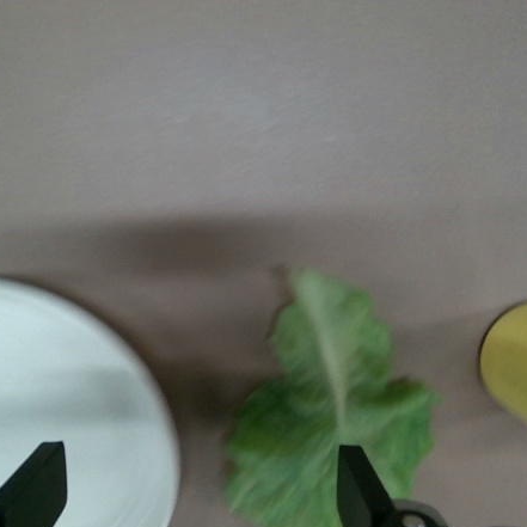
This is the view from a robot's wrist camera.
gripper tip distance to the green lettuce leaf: 9.7 cm.
